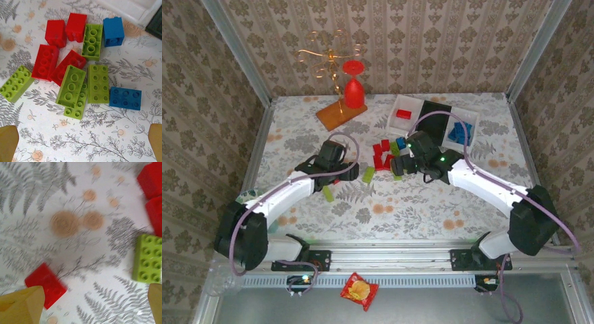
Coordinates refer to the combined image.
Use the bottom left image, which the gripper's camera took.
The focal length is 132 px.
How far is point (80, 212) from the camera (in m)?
0.192
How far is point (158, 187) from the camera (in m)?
0.177
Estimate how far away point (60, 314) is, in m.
0.168
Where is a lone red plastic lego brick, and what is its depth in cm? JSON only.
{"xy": [46, 285], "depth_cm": 15.5}
